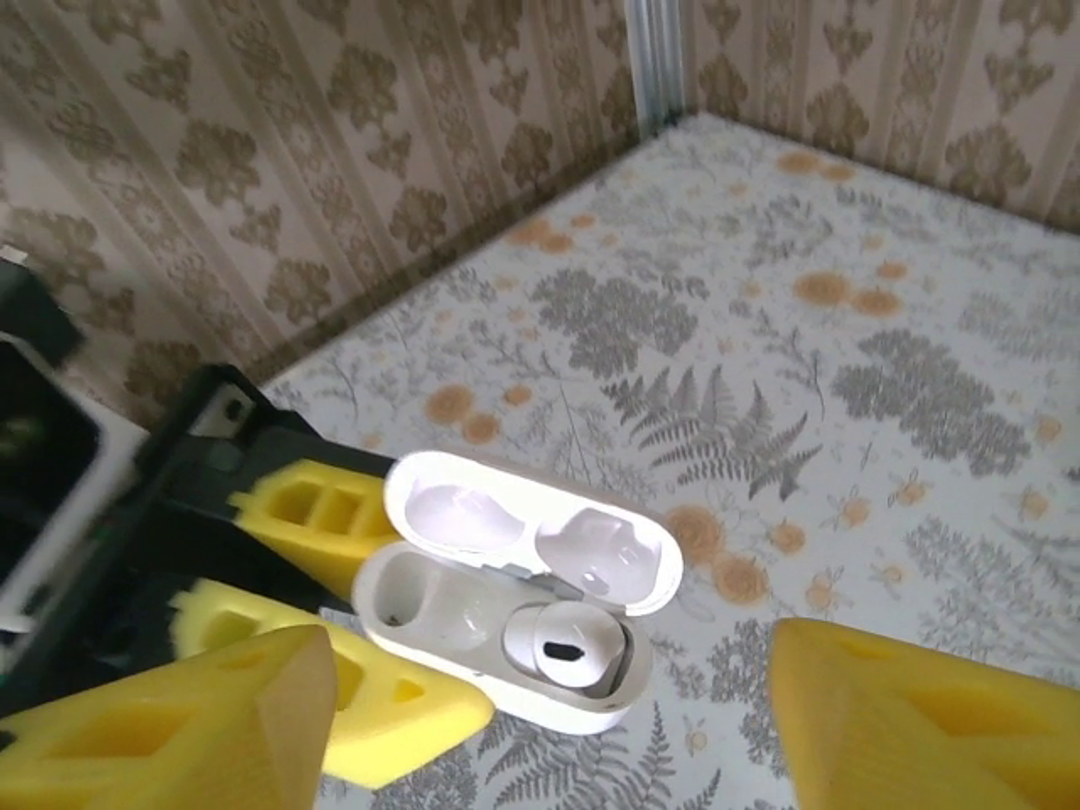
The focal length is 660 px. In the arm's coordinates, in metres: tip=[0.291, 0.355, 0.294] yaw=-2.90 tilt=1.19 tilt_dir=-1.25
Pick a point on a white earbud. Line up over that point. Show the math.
White earbud: at (567, 642)
Going straight down, the gripper lands at: (594, 732)
Offset right in the picture ≈ -0.002 m
Offset up in the picture ≈ 0.014 m
Picture right, in the arm's axes = (cos(yaw), sin(yaw)) = (cos(-2.90), sin(-2.90)) = (-0.971, -0.239)
Picture up, in the arm's axes = (-sin(yaw), cos(yaw)) = (0.239, -0.971)
Move = offset right × picture right + offset up × picture up = -0.002 × (-0.971, -0.239) + 0.014 × (0.239, -0.971) = (0.005, -0.013) m
Target = tip + move = (0.291, 0.355) + (0.005, -0.013) = (0.296, 0.342) m
Distance to move = √(0.005² + (-0.013)²) = 0.014 m
Lined up to begin with (within 0.02 m)? 0.014 < 0.02, so yes
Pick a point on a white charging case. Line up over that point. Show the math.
White charging case: at (503, 539)
Going straight down, the gripper lands at: (594, 732)
Offset right in the picture ≈ -0.013 m
Offset up in the picture ≈ 0.032 m
Picture right, in the arm's axes = (cos(yaw), sin(yaw)) = (cos(-2.90), sin(-2.90)) = (-0.971, -0.239)
Picture up, in the arm's axes = (-sin(yaw), cos(yaw)) = (0.239, -0.971)
Move = offset right × picture right + offset up × picture up = -0.013 × (-0.971, -0.239) + 0.032 × (0.239, -0.971) = (0.020, -0.028) m
Target = tip + move = (0.291, 0.355) + (0.020, -0.028) = (0.311, 0.327) m
Distance to move = √(0.020² + (-0.028)²) = 0.034 m
Lined up to begin with (within 0.02 m)? 0.034 ≥ 0.02, so no
